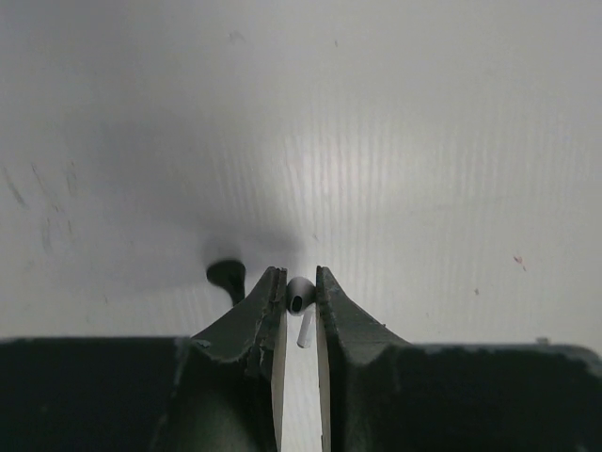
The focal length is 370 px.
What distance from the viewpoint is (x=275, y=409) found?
0.09 m

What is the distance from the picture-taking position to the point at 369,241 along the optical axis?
171 millimetres

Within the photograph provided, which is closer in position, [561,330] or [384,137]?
[384,137]

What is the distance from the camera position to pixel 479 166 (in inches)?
6.79

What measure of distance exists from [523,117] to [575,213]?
0.06m

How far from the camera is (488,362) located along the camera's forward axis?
1.28 inches

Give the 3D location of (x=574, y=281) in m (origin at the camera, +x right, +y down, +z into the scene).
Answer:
(0.155, 0.029, 0.207)

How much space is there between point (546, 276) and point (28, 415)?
0.763ft

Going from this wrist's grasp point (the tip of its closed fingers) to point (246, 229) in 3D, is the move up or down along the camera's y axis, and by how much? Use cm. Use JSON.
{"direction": "up", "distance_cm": 1.8}

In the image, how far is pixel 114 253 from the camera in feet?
0.49

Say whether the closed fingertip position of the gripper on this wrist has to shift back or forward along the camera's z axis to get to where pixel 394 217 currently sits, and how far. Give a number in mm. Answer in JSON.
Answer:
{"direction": "forward", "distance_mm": 21}

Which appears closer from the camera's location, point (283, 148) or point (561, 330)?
point (283, 148)

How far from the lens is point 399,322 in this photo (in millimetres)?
188

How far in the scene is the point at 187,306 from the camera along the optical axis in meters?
0.16

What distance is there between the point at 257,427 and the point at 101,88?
0.410 ft

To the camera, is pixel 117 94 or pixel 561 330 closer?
pixel 117 94

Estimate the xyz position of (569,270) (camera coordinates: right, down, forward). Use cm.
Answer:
(15.0, 2.3, 20.4)

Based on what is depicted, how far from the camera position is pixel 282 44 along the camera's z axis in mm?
140

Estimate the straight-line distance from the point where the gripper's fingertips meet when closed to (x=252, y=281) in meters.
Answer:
0.03

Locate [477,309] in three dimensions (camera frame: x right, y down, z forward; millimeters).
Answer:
(95, 43, 197)

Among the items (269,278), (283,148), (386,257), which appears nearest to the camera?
(269,278)

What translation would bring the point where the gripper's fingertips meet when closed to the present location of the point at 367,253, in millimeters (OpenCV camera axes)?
(31, -7, 24)

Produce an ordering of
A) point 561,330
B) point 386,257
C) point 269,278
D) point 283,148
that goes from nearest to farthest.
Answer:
point 269,278, point 283,148, point 386,257, point 561,330

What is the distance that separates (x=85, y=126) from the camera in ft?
0.44

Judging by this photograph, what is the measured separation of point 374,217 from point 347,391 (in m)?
0.13

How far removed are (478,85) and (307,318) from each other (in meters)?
0.13

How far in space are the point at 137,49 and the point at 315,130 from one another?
0.234 ft
